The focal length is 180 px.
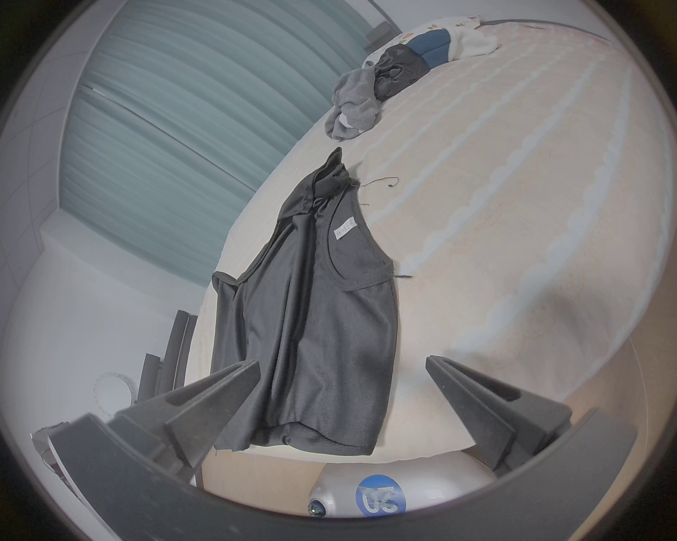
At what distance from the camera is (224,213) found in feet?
5.24

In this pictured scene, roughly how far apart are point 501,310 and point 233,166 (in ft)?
6.00

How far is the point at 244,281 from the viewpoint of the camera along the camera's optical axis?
0.41m

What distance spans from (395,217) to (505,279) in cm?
11.8

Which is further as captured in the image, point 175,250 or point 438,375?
point 175,250

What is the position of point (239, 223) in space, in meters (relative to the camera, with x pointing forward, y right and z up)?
(1.087, -0.638, 0.311)

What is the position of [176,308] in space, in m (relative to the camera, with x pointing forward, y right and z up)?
(1.794, -2.015, -0.475)

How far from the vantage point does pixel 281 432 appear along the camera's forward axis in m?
0.15

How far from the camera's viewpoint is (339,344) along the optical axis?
0.15 meters

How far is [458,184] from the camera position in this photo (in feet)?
0.46

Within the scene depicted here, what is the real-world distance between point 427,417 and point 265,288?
0.31 metres

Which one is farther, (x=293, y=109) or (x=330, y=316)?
(x=293, y=109)

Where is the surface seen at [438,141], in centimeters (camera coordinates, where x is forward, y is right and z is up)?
(17.9, 12.5, 16.0)

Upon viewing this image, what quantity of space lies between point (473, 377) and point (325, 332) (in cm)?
13.4

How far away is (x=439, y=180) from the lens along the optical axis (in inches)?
6.23

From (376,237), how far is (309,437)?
20.5 cm

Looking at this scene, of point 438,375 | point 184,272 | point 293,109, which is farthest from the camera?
point 184,272

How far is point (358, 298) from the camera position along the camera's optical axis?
0.537 ft

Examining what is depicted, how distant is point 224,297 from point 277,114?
145.4cm

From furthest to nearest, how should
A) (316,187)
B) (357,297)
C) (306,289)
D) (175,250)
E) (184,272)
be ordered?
(184,272) > (175,250) > (316,187) > (306,289) > (357,297)

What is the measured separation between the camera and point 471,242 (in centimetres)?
11.6

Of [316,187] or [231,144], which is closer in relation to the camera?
[316,187]

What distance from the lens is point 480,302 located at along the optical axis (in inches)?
3.87
